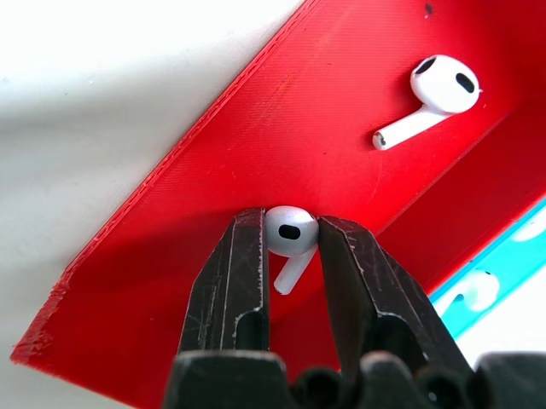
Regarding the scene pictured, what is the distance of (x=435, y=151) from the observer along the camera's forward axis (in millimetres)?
108

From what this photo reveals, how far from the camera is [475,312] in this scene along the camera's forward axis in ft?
0.461

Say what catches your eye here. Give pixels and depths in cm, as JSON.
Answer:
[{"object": "tray", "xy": [214, 170], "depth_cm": 9.9}]

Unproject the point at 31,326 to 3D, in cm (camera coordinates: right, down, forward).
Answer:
(-5.9, 3.1, 8.3)

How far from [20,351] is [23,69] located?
0.222 feet

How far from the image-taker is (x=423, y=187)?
113mm

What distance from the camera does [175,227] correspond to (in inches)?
4.05

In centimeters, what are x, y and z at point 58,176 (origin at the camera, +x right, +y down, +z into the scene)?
(-5.8, -0.7, 9.3)

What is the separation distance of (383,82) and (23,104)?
9.6cm

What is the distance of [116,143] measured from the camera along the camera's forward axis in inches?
3.63

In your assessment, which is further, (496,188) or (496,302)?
(496,302)

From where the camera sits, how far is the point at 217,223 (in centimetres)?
10.5

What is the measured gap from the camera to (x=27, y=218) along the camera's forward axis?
0.315 feet

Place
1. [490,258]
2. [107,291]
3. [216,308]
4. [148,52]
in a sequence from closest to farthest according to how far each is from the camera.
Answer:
1. [216,308]
2. [148,52]
3. [107,291]
4. [490,258]

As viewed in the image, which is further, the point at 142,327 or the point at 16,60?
the point at 142,327

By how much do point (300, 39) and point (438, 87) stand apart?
0.039 meters

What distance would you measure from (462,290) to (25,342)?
0.143m

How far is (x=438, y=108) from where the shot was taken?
0.307 ft
